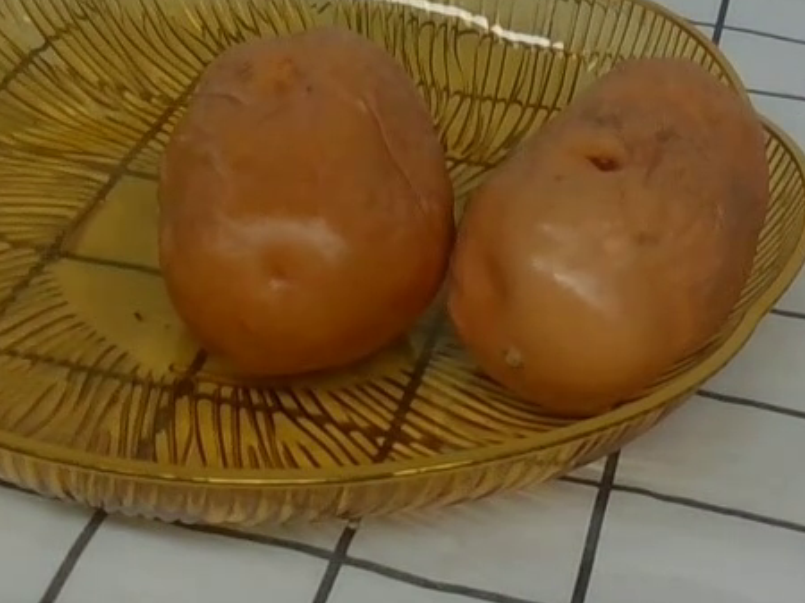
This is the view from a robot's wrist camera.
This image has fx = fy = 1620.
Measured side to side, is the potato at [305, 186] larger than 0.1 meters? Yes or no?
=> no
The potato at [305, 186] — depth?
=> 329 millimeters
